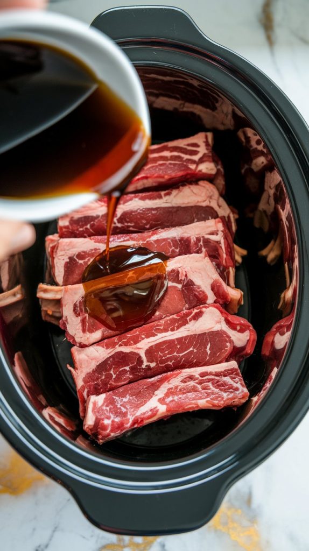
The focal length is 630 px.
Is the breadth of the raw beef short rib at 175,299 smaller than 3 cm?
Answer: no
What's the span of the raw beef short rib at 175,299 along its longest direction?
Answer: 16.4 cm
